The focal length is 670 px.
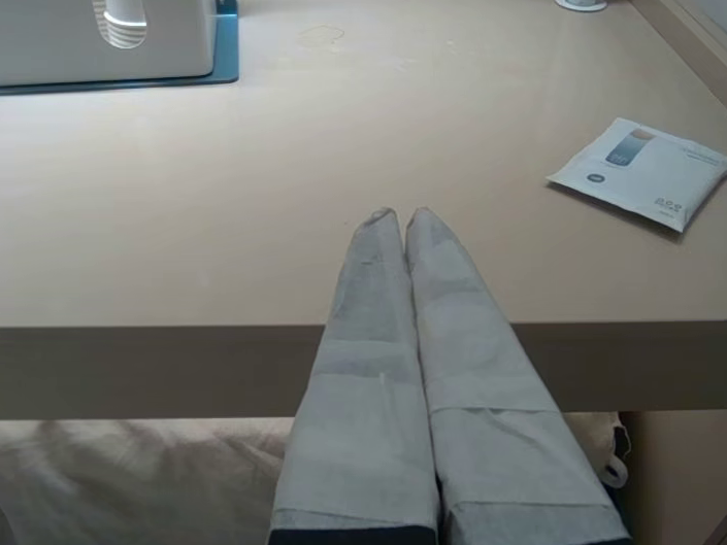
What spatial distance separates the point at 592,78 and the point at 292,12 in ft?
1.052

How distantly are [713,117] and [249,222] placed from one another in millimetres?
401

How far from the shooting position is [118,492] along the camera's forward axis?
704 mm

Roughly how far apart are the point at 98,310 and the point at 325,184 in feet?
0.590

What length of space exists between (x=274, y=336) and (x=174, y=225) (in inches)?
4.62

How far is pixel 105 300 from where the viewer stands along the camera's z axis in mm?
389

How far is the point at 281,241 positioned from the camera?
434mm

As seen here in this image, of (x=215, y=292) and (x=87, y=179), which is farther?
(x=87, y=179)

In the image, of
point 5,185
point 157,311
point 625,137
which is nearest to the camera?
point 157,311

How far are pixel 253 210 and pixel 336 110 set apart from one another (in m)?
0.149

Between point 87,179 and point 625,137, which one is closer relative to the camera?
point 87,179

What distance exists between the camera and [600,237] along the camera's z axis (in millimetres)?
445

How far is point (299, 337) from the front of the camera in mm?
385

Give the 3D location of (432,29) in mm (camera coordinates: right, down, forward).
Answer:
(70, -251, 695)

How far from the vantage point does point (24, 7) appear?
0.530 meters

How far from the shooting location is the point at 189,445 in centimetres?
68.9

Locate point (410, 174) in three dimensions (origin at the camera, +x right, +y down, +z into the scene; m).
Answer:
(0.034, -0.072, 0.495)

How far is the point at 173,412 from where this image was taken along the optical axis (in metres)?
0.431

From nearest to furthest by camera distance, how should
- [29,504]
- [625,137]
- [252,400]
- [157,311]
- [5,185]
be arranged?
[157,311] < [252,400] < [5,185] < [625,137] < [29,504]

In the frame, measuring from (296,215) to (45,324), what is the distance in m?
0.169

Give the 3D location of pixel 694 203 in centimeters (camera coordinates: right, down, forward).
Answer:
(22.5, -4.7, 46.4)

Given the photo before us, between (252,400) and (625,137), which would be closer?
(252,400)

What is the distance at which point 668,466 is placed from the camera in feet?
2.237
